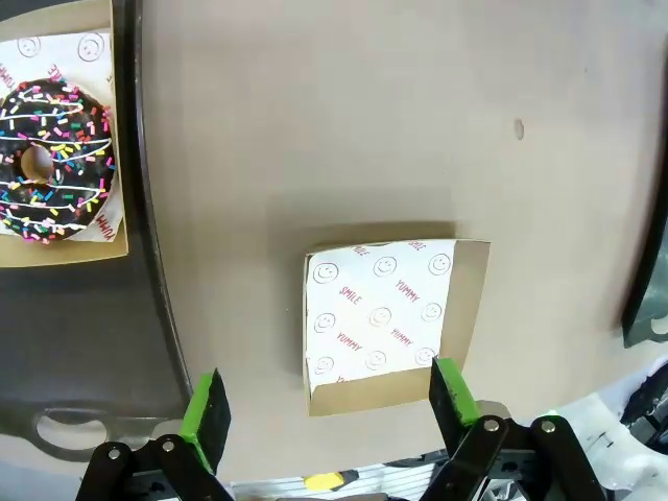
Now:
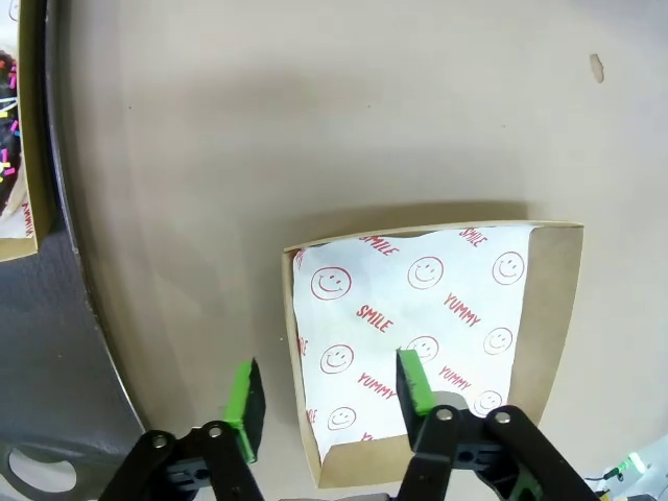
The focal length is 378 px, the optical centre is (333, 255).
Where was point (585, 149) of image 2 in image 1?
[499, 188]
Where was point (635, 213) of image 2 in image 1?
[536, 229]
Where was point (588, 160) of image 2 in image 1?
[501, 194]
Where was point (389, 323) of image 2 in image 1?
[360, 298]
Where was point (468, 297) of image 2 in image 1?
[411, 283]
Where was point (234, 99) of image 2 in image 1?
[271, 151]
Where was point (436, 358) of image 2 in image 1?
[389, 323]
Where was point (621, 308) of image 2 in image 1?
[524, 294]
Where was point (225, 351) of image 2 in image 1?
[248, 318]
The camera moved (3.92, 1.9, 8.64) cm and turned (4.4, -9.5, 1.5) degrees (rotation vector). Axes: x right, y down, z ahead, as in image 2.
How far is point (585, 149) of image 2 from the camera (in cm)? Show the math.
Same point in image 1: (499, 188)
Lens distortion: too large to triangulate
Depth ≈ 16.0 cm
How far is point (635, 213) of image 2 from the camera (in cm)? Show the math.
Same point in image 1: (536, 229)
Lens distortion: too large to triangulate
Depth ≈ 17.4 cm
